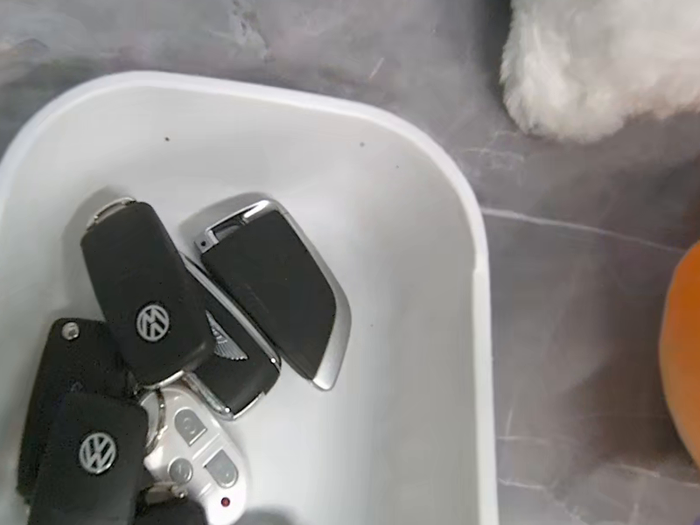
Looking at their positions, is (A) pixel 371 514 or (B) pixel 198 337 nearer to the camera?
(B) pixel 198 337

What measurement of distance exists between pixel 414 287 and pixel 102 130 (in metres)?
0.131

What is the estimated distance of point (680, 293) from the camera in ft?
0.822

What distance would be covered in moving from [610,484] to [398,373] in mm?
96

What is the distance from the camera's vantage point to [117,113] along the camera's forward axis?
198mm

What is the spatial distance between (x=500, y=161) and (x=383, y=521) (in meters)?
0.162

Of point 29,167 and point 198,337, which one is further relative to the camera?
point 198,337

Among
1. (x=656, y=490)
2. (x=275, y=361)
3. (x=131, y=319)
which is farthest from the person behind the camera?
(x=656, y=490)

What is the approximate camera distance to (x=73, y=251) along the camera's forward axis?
0.732 ft

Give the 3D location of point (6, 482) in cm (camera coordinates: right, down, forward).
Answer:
(-12.2, 7.4, 19.1)

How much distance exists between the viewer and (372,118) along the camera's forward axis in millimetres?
208

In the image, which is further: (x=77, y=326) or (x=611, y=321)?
(x=611, y=321)

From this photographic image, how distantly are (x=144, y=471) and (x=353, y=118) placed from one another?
0.459ft

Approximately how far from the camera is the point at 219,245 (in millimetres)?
231

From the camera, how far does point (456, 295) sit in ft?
0.682

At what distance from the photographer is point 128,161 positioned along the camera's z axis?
0.216m

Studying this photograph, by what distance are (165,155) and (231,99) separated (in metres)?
0.039

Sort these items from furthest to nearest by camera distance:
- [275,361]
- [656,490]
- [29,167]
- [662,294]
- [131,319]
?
[662,294], [656,490], [275,361], [131,319], [29,167]

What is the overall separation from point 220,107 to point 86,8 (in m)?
0.126

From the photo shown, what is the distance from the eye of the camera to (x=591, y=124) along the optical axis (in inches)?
11.53

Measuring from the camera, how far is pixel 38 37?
0.848ft

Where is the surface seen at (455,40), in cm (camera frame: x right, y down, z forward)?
(5.0, -10.6, 31.1)

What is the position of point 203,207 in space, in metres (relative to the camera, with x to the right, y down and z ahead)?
(-0.064, -0.022, 0.242)
